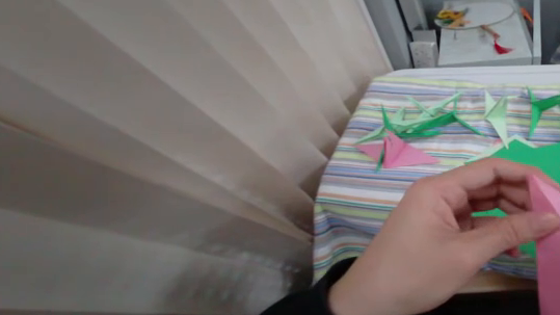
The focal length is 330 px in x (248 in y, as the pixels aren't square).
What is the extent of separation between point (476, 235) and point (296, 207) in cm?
35.4

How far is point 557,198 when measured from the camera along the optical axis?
5.27 inches

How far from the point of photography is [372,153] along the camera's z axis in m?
0.462

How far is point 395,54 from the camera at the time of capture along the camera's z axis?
2.790 ft

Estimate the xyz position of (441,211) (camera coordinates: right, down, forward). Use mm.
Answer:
(76, 39, 159)

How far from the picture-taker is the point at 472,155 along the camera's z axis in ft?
1.237

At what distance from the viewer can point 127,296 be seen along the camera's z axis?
353mm

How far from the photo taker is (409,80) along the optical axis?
21.50 inches

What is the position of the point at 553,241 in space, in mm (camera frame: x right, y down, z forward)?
(132, 63, 138)

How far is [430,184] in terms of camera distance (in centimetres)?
16.5

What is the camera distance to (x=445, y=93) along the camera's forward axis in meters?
0.474

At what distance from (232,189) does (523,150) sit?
0.355 metres

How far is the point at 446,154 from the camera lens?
1.305 feet

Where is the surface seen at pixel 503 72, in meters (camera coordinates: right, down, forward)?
(0.349, -0.192, 0.461)

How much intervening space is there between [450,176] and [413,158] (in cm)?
27.2
